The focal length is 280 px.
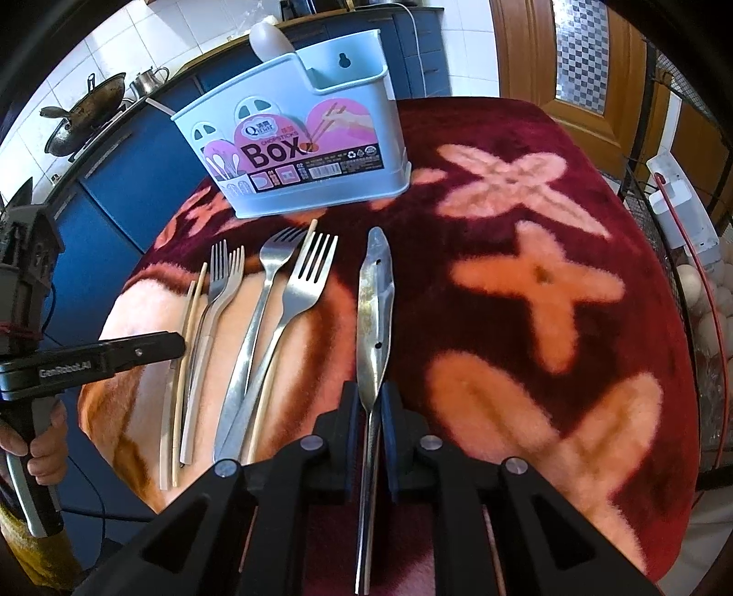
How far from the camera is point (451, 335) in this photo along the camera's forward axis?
0.450 feet

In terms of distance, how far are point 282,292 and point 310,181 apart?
10.7 centimetres

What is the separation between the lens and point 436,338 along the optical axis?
13.9 cm

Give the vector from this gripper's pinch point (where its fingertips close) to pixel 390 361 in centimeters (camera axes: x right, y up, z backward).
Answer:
(1.0, 1.5, -0.9)

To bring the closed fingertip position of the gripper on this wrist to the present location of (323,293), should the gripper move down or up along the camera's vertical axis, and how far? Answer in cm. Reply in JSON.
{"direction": "up", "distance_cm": 5.2}

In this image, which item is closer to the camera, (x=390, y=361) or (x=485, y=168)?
(x=390, y=361)

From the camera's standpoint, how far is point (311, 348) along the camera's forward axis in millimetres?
154

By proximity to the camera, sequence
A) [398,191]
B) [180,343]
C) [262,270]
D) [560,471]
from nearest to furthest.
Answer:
[560,471]
[180,343]
[262,270]
[398,191]

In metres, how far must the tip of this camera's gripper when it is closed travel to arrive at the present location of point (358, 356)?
0.020

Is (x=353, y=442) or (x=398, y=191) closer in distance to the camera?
(x=353, y=442)

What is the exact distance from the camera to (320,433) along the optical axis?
8.7 cm

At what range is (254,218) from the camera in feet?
0.853

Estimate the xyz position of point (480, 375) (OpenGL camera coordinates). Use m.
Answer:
(0.053, -0.027, -0.123)

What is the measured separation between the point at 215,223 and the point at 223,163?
9.4 cm

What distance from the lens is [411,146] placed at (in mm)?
260

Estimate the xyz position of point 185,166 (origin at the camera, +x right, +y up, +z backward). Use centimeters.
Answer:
(-47.2, 39.3, -53.7)

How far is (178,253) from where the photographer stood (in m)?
0.259

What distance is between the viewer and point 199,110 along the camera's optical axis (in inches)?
5.99

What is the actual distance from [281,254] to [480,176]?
0.586 feet

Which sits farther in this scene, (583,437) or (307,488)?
(583,437)

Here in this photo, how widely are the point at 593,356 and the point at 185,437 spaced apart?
0.779ft

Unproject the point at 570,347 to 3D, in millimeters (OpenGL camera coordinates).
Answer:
(103, -15, -115)

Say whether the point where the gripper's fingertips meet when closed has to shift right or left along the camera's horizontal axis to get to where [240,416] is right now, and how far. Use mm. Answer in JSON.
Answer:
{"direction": "left", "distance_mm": 72}

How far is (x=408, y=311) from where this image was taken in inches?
5.93

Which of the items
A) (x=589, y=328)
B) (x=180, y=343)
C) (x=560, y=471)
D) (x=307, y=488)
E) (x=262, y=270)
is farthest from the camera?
(x=262, y=270)

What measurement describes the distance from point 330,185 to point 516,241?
153mm

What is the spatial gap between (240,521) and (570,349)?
0.154m
